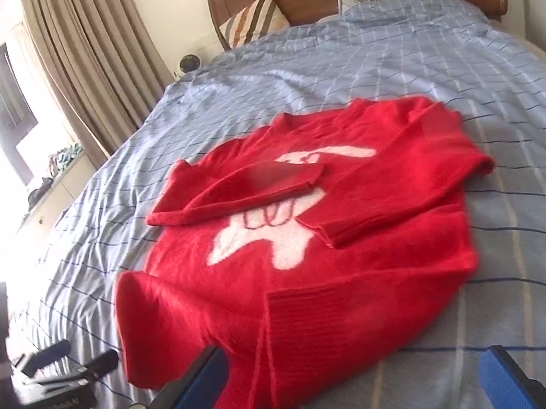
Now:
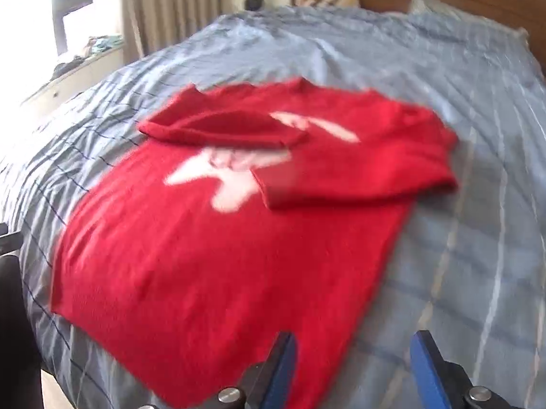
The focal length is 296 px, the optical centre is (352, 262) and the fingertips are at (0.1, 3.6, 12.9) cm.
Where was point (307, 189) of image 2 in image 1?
[363, 217]
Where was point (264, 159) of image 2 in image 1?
[299, 204]
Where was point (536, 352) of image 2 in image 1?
out of view
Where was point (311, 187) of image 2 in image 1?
[364, 213]
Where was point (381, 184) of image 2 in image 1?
[427, 186]
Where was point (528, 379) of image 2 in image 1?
out of view
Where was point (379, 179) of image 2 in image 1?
[422, 182]
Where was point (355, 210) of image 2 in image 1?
[418, 221]
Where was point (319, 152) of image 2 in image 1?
[348, 178]
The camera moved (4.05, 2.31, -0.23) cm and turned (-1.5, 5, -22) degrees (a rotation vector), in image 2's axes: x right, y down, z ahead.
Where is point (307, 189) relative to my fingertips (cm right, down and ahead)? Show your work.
In image 1: (363, 217)
Lens distortion: small
Without the rotation = (363, 217) rotated by (1.5, -5, 22) degrees = (355, 212)
Disparity in x = 355 - 307 = 48 px
Pixels from centre = 355 - 352 = 3 px
Depth = (focal length × move right - pixels from centre × move ahead) / disparity = (296 × 4.05 - 3 × (-0.23)) / 48 = (1198.8 - (-0.69)) / 48 = 1199.49 / 48 = 25.0 cm
Right of the camera = (x - centre x) × depth / focal length = (307 - 352) × 25.0 / 296 = -3.8 cm
Down from the camera = (y - centre y) × depth / focal length = (189 - 262) × 25.0 / 296 = -6.2 cm
From the fingertips = (right, down, depth) - fingertips = (-3.8, -6.2, 25.0) - (0.1, 3.6, 12.9) = (-3.9, -9.8, 12.1) cm
Is that point where the fingertips would close? no
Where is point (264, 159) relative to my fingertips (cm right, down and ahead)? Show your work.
In image 1: (299, 204)
Lens distortion: too large to triangulate
Depth by eye ≈ 28.1 cm
Right of the camera ≈ -9.0 cm
Down from the camera ≈ -10.6 cm
From the fingertips = (right, down, depth) - fingertips = (-9.0, -10.6, 28.1) - (0.1, 3.6, 12.9) = (-9.1, -14.2, 15.2) cm
Is that point where the fingertips would close? no
